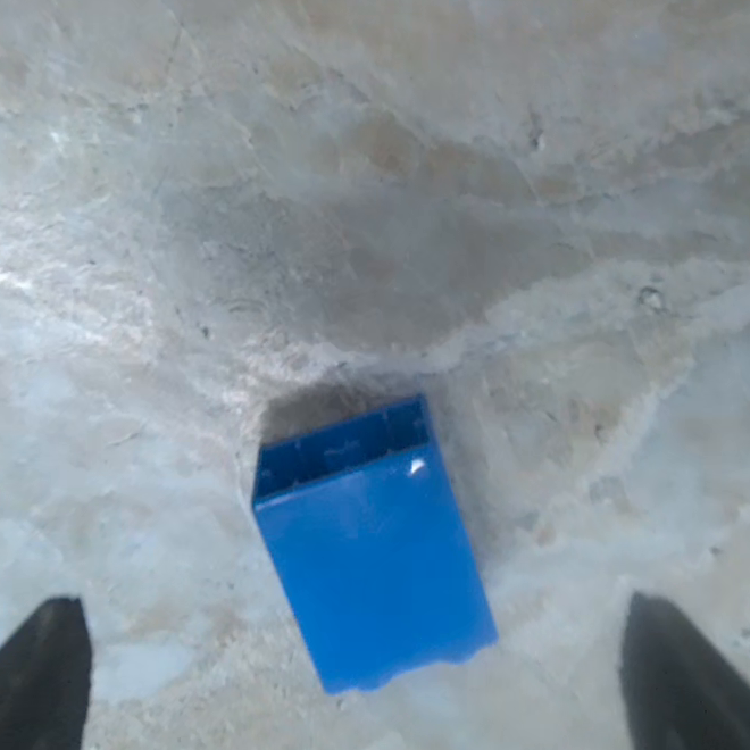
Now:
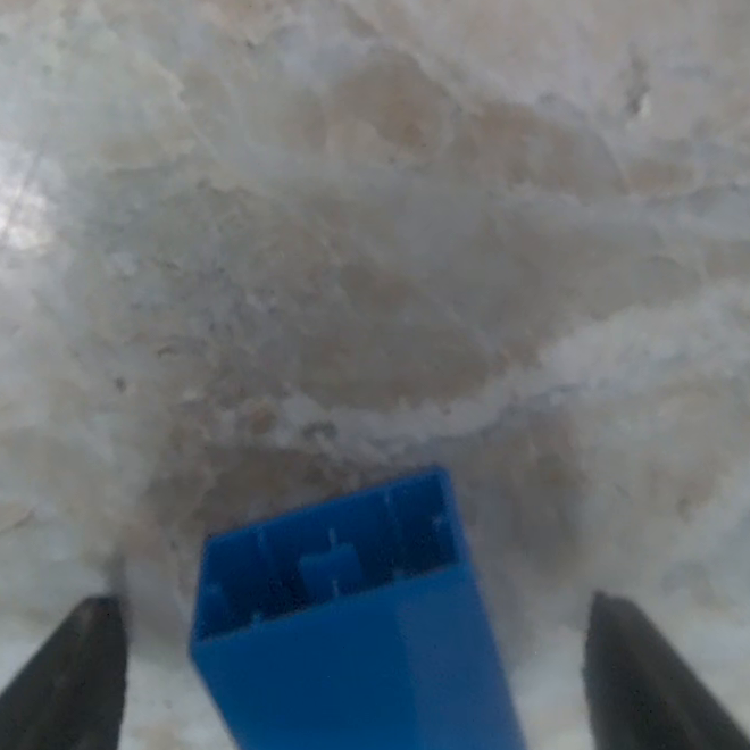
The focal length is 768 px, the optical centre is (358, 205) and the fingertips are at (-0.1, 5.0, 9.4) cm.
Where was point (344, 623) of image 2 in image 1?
[354, 489]
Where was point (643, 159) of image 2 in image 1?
[543, 177]
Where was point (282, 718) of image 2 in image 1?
[314, 562]
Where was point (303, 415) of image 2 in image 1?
[327, 356]
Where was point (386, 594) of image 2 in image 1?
[381, 465]
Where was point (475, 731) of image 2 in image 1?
[450, 584]
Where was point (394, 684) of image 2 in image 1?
[390, 537]
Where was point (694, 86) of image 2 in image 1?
[572, 130]
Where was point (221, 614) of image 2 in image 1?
[269, 484]
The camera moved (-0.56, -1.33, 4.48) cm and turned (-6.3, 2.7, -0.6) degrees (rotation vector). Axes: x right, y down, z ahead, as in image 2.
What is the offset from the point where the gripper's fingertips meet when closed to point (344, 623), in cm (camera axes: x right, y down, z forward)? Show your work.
Same point in image 1: (354, 489)
Lens distortion: small
Corrected for the turn = (354, 489) rotated by (6.3, -2.7, 0.6) degrees = (316, 396)
Parallax in y = 396 - 623 = -227 px
Pixels from centre = 396 - 205 = 191 px
Depth = (focal length · move down - pixels from centre · move ahead) / parallax = (768 · (-1.33) - 191 · 4.48) / (-227) = (-1021.44 - 855.68) / (-227) = -1877.12 / (-227) = 8.3 cm
Right of the camera ≈ -0.1 cm
Down from the camera ≈ 4.2 cm
From the fingertips = (right, down, depth) - fingertips = (-0.1, 4.2, 8.3) - (-0.1, 5.0, 9.4) = (0.0, -0.8, -1.1) cm
Would closing now pinch that exact spot? maybe
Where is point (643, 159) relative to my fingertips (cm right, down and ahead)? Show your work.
Same point in image 1: (543, 177)
Lens distortion: small
Corrected for the turn = (543, 177) rotated by (6.3, -2.7, 0.6) degrees = (507, 94)
Parallax in x = 507 - 643 = -136 px
Pixels from centre = 507 - 358 = 149 px
Depth = (focal length · move right - pixels from centre · move ahead) / parallax = (768 · (-0.56) - 149 · 4.48) / (-136) = (-430.08 - 667.52) / (-136) = -1097.6 / (-136) = 8.1 cm
Right of the camera = (x - centre x) · depth / focal length = (643 - 358) · 8.1 / 768 = 3.0 cm
Down from the camera = (y - centre y) · depth / focal length = (159 - 205) · 8.1 / 768 = -0.5 cm
From the fingertips = (right, down, depth) - fingertips = (3.0, -0.5, 8.1) - (-0.1, 5.0, 9.4) = (3.1, -5.5, -1.3) cm
Would closing now pinch that exact spot? no
